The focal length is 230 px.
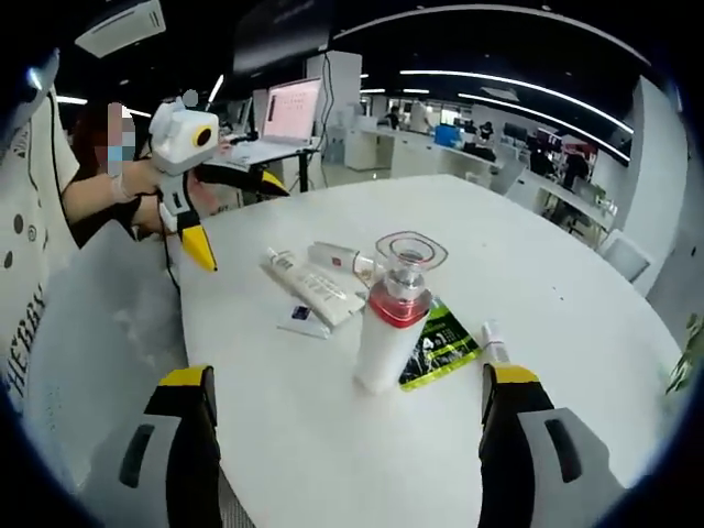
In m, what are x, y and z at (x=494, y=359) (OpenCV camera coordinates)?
(0.169, 0.109, 0.215)

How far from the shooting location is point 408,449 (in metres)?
0.165

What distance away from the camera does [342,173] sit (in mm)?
3547

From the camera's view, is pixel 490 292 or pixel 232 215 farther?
pixel 232 215

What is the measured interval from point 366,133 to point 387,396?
3.821 meters

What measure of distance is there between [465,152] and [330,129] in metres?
2.582

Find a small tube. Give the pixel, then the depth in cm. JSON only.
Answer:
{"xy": [493, 343], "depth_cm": 23.2}

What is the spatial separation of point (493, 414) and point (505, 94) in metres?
5.427

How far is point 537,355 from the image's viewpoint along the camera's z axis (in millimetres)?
238

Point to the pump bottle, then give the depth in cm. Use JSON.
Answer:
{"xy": [392, 326], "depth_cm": 14.7}

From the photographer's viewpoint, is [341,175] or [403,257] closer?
[403,257]

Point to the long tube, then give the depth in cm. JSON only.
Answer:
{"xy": [312, 287], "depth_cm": 31.6}

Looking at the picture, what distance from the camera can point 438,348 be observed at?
0.259 meters

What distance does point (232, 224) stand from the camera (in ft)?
1.669

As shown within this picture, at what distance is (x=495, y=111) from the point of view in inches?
130.19

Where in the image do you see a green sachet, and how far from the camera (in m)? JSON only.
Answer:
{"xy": [441, 342], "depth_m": 0.265}

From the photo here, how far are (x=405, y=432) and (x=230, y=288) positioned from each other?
314 mm

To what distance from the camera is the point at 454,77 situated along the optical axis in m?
3.421

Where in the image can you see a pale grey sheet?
(99, 319)

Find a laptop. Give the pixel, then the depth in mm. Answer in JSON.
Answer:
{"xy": [288, 116], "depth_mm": 683}

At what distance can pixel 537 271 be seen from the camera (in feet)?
1.345

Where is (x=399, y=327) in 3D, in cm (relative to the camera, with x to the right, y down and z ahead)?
(3.3, 4.0, 14.4)

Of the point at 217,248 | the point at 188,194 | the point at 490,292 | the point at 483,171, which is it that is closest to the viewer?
the point at 188,194
